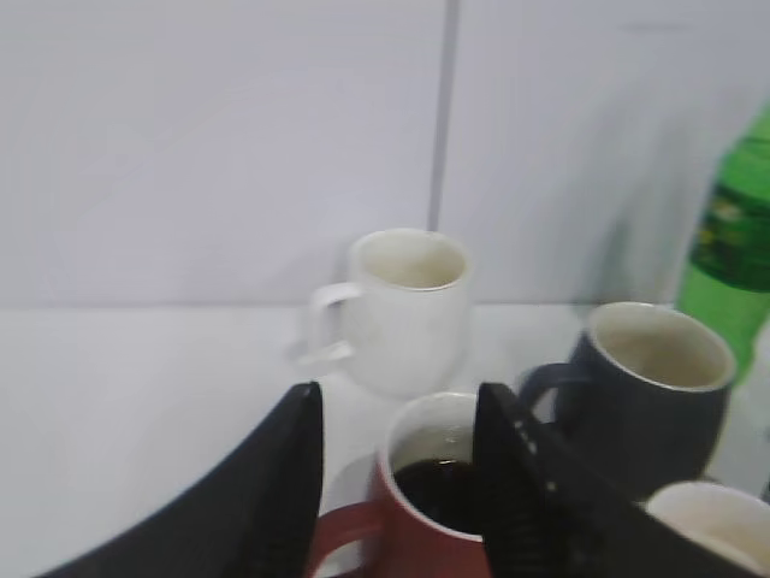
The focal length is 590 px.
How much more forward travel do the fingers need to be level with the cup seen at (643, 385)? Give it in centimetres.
Only counting the approach direction, the cup seen at (643, 385) is forward of the fingertip plane by 16.2 centimetres.
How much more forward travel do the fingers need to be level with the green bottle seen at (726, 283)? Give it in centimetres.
Only counting the approach direction, the green bottle seen at (726, 283) is forward of the fingertip plane by 24.9 centimetres.
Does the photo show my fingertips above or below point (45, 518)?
In the photo, the fingertips are above point (45, 518).
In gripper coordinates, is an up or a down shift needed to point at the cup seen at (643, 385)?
For pointing at the cup seen at (643, 385), the required vertical shift in the gripper's own frame is down.
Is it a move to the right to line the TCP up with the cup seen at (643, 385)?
Yep.
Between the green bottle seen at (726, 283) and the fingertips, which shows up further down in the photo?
In the photo, the fingertips appear further down.
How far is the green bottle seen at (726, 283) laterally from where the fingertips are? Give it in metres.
The lateral move that lines the hand up with the green bottle seen at (726, 283) is 0.210 metres to the right.
